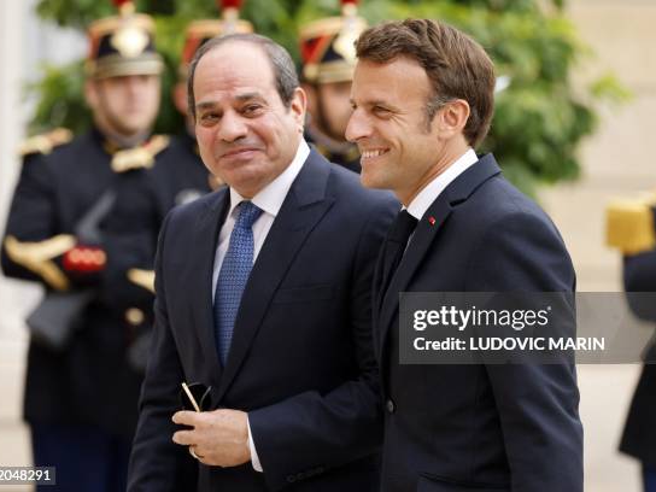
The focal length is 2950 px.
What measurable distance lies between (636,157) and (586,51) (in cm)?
470

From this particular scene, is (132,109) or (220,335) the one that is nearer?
(220,335)

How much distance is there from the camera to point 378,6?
41.9ft

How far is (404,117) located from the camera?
601cm

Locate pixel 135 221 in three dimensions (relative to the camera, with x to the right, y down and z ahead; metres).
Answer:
(-0.74, -0.10, 11.35)

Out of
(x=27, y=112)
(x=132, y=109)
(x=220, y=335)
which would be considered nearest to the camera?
(x=220, y=335)

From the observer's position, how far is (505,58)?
13.2m

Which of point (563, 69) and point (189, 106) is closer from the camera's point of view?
point (189, 106)

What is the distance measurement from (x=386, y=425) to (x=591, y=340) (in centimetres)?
96

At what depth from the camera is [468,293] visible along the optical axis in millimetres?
5777

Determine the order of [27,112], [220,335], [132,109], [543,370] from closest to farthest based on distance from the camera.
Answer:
[543,370]
[220,335]
[132,109]
[27,112]

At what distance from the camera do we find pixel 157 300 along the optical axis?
7.30 meters

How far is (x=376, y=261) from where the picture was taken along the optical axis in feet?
21.5

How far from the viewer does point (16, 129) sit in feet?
55.6

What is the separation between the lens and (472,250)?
5781 mm

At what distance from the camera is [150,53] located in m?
11.9

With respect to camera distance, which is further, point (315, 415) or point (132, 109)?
point (132, 109)

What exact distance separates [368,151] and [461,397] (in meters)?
0.63

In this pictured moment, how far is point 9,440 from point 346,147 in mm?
5854

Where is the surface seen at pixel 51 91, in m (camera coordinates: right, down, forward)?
(-1.30, -0.73, 13.81)

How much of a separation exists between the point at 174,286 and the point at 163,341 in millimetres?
220

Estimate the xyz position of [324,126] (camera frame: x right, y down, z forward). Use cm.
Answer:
(-1, -46, 1137)

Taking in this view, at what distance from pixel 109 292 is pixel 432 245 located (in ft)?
17.1
